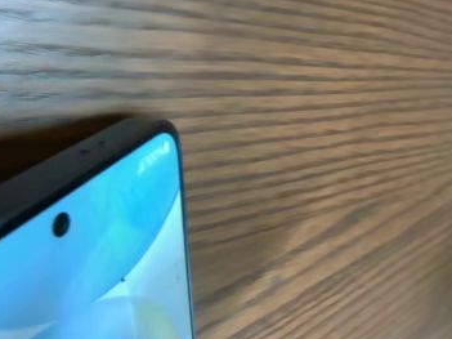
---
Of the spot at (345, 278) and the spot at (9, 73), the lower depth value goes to the spot at (9, 73).
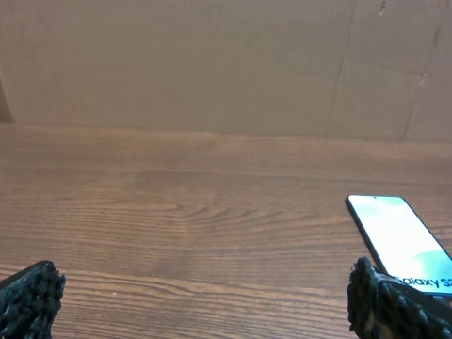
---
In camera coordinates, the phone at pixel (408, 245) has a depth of 34 centimetres.
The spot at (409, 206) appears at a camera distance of 41 centimetres.
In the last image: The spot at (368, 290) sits 9 centimetres from the camera.
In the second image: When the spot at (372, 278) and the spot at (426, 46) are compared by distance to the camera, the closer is the spot at (372, 278).
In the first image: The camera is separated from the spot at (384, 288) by 19 centimetres.
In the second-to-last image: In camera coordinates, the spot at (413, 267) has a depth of 20 centimetres.
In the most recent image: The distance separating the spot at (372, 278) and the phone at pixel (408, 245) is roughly 31 centimetres.
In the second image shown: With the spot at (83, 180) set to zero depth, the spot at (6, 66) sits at 15 centimetres.
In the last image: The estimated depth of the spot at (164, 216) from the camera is 39 centimetres.
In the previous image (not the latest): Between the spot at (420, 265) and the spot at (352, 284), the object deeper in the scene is the spot at (420, 265).
